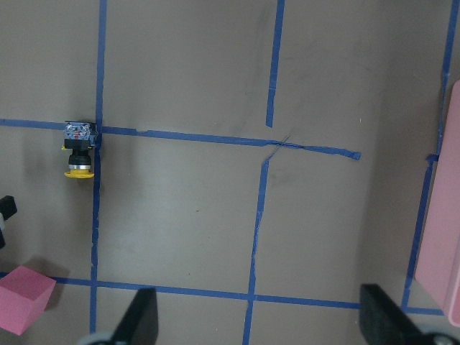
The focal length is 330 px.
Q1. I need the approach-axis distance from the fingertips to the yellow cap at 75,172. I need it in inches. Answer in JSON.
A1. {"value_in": 11.8}

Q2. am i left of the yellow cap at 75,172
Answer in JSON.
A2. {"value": false}

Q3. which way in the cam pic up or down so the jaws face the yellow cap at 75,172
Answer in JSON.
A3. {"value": "up"}

